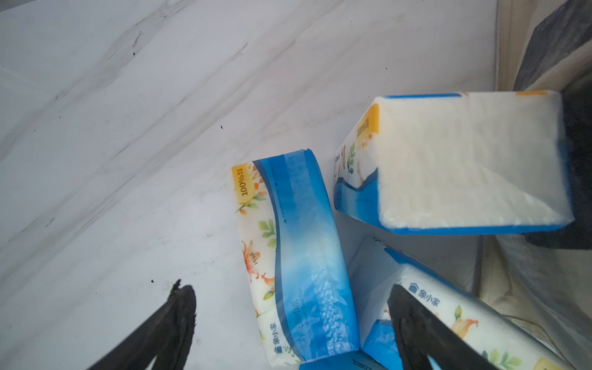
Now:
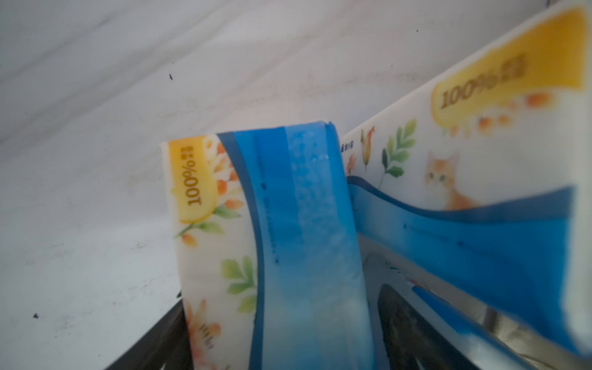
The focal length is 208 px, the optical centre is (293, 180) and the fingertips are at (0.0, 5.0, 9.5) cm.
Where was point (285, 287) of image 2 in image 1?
[290, 233]
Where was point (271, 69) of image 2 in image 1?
[284, 112]
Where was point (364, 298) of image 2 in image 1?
[336, 238]
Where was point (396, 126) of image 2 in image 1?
[350, 146]
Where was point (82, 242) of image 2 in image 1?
[175, 234]
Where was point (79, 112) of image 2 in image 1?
[171, 155]
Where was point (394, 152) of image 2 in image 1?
[350, 159]
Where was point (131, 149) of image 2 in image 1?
[203, 173]
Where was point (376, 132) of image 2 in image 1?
[346, 148]
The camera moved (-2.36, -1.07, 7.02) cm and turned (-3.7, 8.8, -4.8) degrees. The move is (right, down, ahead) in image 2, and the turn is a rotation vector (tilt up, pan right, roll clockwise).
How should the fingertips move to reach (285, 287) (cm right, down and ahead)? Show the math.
Match in image 1: (290, 233)
Lens distortion: small
Without the rotation = (290, 233) rotated by (3.7, -8.8, 4.8) degrees = (254, 218)
Shift in y = 218 − 287 = -69 px
Pixels from centre = 218 − 180 = 38 px
Depth = (focal length × move down − pixels from centre × move ahead) ÷ shift = (208 × (-1.07) − 38 × 7.02) ÷ (-69) = (-222.56 − 266.76) ÷ (-69) = -489.32 ÷ (-69) = 7.1 cm
Right of the camera ≈ -0.3 cm
Down from the camera ≈ 3.4 cm
Offset = (right, down, depth) − fingertips = (-0.3, 3.4, 7.1) − (0.0, 5.0, 9.5) = (-0.3, -1.6, -2.4) cm
Is that point where the fingertips would close? no
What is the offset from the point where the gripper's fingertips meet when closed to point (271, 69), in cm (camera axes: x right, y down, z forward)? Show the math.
Match in image 1: (284, 112)
Lens distortion: small
Without the rotation = (284, 112) rotated by (3.7, -8.8, 4.8) degrees = (258, 94)
Shift in y = 94 − 69 = 25 px
Pixels from centre = 94 − 180 = -86 px
Depth = (focal length × move down − pixels from centre × move ahead) ÷ shift = (208 × (-1.07) − (-86) × 7.02) ÷ 25 = (-222.56 − (-603.72)) ÷ 25 = 381.16 ÷ 25 = 15.2 cm
Right of the camera ≈ -1.6 cm
Down from the camera ≈ -7.6 cm
Offset = (right, down, depth) − fingertips = (-1.6, -7.6, 15.2) − (0.0, 5.0, 9.5) = (-1.6, -12.6, 5.7) cm
Is that point where the fingertips would close? no
